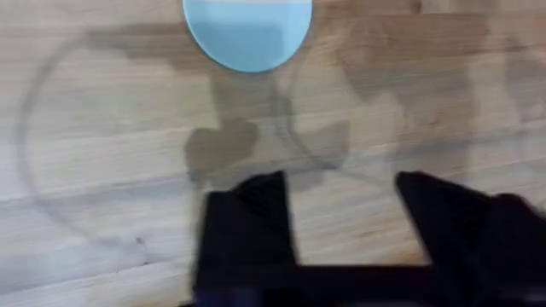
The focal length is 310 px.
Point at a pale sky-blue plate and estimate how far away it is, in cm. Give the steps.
Pixel: (247, 34)
Endpoints: (192, 36), (305, 36)
Apparent size = 305 - 192 = 113 px
Real size ≈ 10.3 cm
Distance = focal length · real size / apparent size = 310 · 10.3 / 113 = 28.3 cm
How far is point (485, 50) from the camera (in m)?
0.360
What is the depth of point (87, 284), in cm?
30.6
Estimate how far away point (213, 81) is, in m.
0.288
